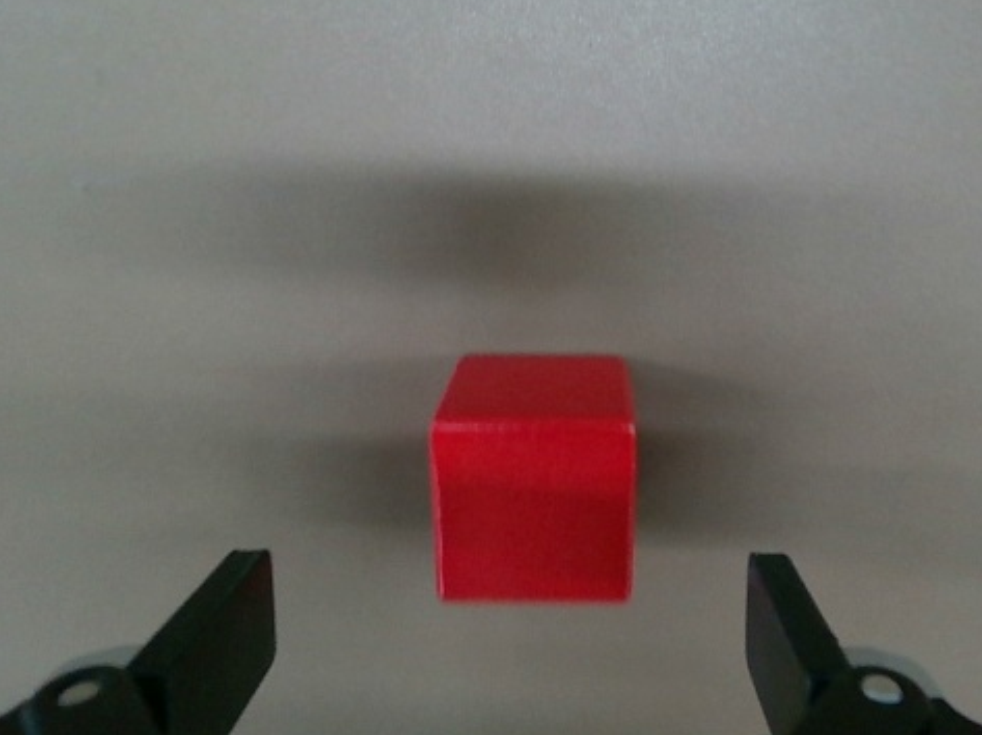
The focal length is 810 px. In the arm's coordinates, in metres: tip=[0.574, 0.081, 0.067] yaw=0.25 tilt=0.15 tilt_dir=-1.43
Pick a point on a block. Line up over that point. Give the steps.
Block: pixel (534, 476)
Where the gripper would land: (521, 498)
Offset right in the image: about 0.002 m
Offset up in the image: about 0.006 m
Image right, in the arm's axes = (cos(yaw), sin(yaw)) = (cos(0.25), sin(0.25)) = (0.969, 0.247)
Image up, in the arm's axes = (-sin(yaw), cos(yaw)) = (-0.247, 0.969)
Move = offset right * image right + offset up * image up = 0.002 * (0.969, 0.247) + 0.006 * (-0.247, 0.969) = (0.000, 0.006) m
Target = tip + move = (0.574, 0.081) + (0.000, 0.006) = (0.574, 0.087) m
Distance to move = sqrt(0.000^2 + 0.006^2) = 0.006 m
Lined up before the move (within 0.02 m)? 0.006 < 0.02, so yes
